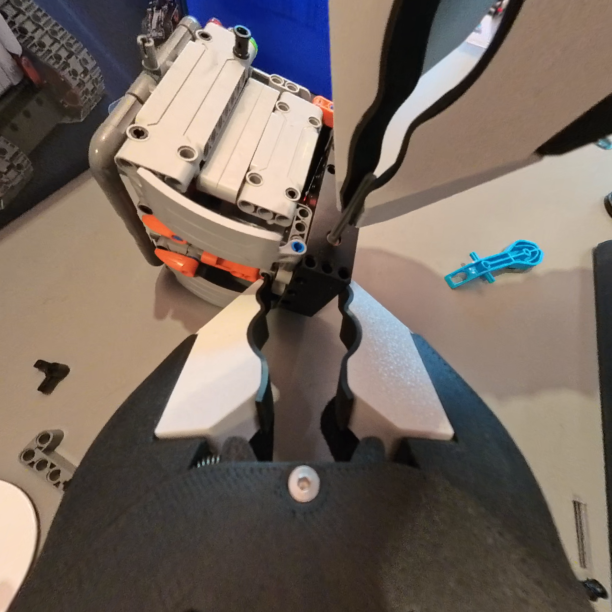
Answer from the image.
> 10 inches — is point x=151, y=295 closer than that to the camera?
yes
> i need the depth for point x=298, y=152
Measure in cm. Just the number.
11.5
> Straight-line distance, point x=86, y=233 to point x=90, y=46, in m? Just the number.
0.112
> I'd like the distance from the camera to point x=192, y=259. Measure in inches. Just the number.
5.3
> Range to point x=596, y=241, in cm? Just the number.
25.0
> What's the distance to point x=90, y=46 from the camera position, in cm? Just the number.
15.6
